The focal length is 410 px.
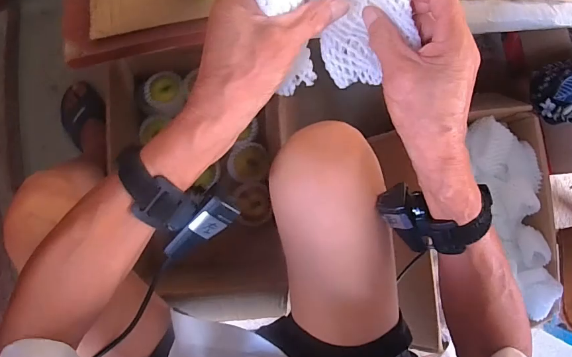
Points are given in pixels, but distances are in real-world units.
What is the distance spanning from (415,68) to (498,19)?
0.304 m

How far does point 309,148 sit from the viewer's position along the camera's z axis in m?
0.357

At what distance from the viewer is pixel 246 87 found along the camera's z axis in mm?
265

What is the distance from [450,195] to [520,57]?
762mm

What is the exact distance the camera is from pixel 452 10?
9.99 inches

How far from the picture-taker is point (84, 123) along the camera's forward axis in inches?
28.86

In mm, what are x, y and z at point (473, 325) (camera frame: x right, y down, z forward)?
(176, 140, 337)

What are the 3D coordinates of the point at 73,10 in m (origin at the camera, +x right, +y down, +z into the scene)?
(-0.257, -0.202, 0.410)

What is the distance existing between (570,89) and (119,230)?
71.3cm

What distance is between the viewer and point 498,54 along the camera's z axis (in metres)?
0.896

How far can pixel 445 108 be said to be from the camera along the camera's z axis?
26.6 centimetres

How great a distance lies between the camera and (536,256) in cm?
62.2

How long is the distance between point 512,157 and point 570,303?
0.339 meters

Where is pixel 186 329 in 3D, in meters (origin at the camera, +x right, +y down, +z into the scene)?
(-0.118, 0.177, 0.445)

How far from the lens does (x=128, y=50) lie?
426 mm

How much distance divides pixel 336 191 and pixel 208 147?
0.398ft

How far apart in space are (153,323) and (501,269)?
1.162 feet

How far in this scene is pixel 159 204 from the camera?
0.913ft
